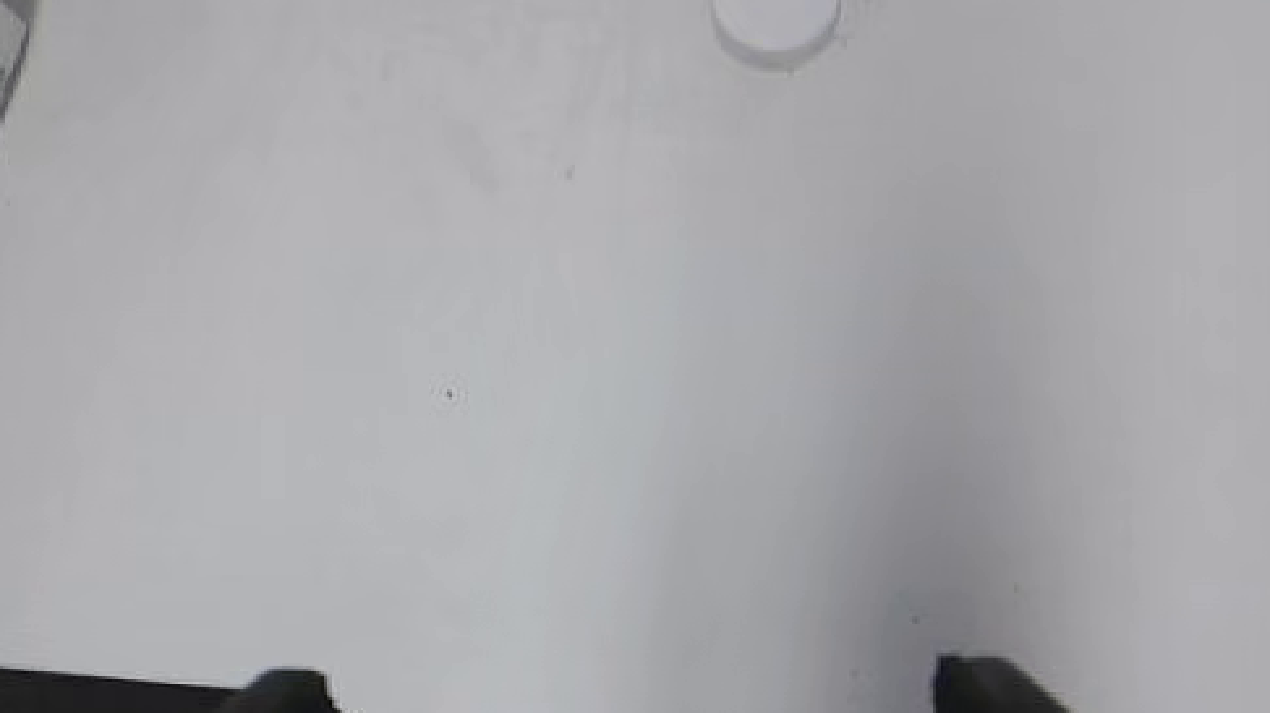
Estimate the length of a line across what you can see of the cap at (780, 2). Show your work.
Real span ≈ 4.0 cm
Endpoints: (712, 2), (842, 2)
Apparent span = 842 - 712 = 130 px
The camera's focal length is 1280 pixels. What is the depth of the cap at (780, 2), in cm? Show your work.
Depth = focal length * real span / apparent span = 1280 * 4.0 / 130 = 39.4 cm
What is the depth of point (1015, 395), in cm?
37.5
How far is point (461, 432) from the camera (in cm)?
38.5
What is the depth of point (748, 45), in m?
0.399
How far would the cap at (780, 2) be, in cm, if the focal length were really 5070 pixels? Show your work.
Depth = focal length * real span / apparent span = 5070 * 4.0 / 130 = 156.0 cm
